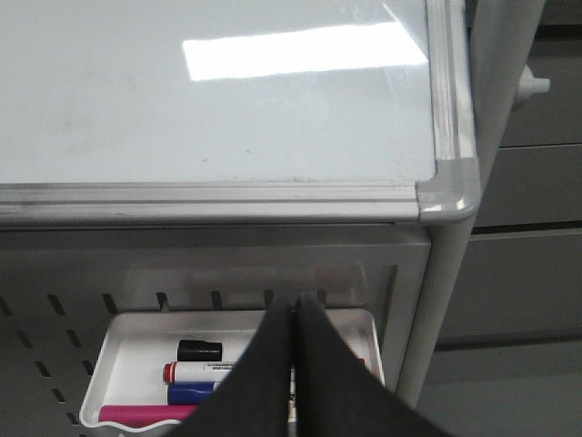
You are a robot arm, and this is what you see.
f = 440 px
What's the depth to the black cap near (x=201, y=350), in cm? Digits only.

33.6

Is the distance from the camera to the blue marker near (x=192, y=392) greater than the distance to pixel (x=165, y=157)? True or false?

true

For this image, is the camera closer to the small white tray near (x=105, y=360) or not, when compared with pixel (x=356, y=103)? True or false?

false

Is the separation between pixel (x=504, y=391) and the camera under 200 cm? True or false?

true

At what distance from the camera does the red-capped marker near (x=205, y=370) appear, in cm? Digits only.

32.6

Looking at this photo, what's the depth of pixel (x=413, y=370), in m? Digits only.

0.370

